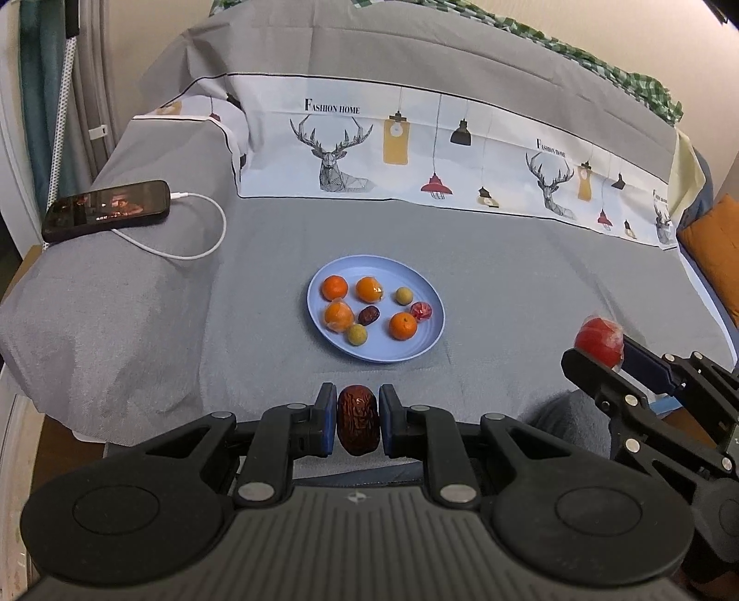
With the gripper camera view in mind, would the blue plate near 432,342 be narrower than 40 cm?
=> Yep
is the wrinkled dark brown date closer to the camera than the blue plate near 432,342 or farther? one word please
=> Closer
